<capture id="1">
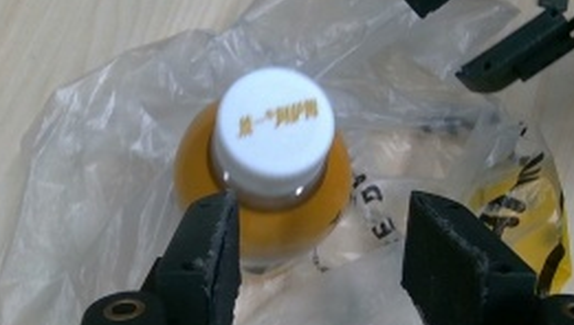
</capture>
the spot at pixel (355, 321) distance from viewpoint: 216 mm.
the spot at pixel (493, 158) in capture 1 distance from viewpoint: 275 mm.
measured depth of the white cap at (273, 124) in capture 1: 118 mm.
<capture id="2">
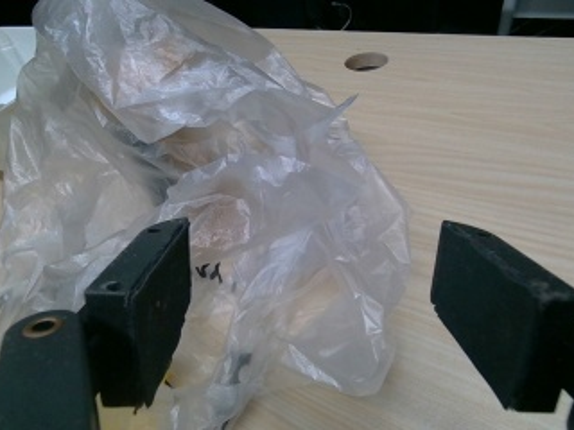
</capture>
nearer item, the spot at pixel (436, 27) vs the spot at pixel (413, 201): The spot at pixel (413, 201).
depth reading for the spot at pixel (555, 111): 327 mm.
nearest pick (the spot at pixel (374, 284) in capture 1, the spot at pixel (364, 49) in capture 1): The spot at pixel (374, 284) in capture 1.
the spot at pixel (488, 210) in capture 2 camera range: 265 mm.
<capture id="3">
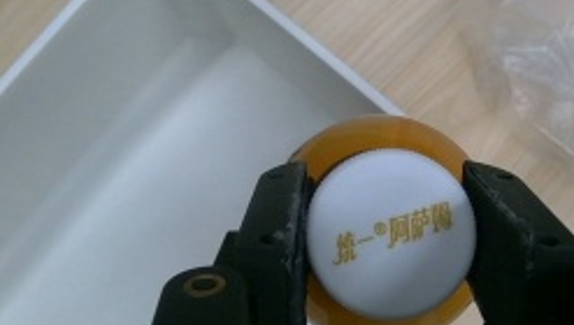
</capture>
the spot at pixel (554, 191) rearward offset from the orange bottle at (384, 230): 168 mm.
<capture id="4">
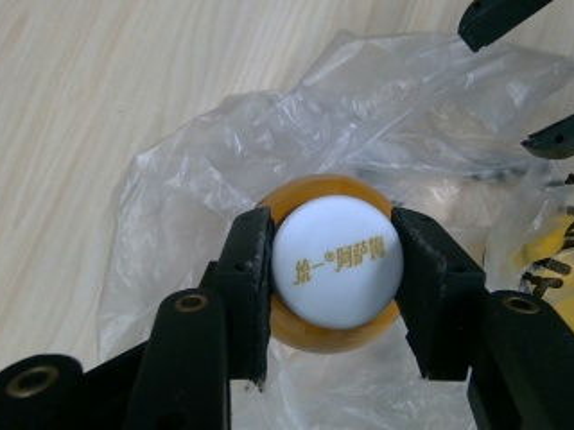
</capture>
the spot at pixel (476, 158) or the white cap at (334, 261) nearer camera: The white cap at (334, 261).
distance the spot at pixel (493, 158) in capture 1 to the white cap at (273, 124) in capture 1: 199 mm.
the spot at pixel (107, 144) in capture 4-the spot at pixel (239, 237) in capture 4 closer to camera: The spot at pixel (239, 237) in capture 4.
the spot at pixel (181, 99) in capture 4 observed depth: 273 mm.
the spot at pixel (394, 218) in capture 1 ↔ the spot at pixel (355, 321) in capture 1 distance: 77 mm.
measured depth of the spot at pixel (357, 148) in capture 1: 285 mm.
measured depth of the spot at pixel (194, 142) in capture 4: 214 mm.
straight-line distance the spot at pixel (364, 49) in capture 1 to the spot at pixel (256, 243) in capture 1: 157 mm.
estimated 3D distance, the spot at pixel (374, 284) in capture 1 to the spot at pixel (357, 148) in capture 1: 88 mm.
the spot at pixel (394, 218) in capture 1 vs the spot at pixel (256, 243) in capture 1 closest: The spot at pixel (256, 243) in capture 1.
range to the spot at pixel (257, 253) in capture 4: 82 mm.
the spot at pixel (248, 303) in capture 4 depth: 75 mm.
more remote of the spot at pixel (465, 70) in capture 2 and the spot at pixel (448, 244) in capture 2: The spot at pixel (465, 70) in capture 2.
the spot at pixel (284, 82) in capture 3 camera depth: 282 mm.
